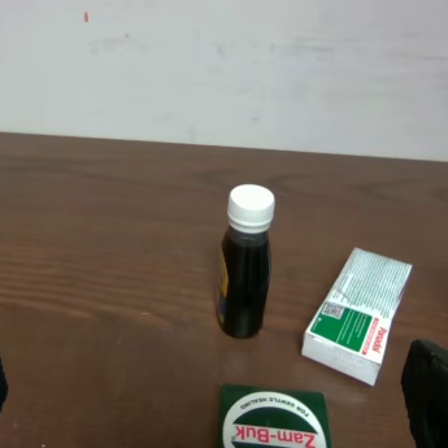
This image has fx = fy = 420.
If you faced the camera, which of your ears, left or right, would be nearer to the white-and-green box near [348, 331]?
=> left
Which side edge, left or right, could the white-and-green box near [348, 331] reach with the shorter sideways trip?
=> right
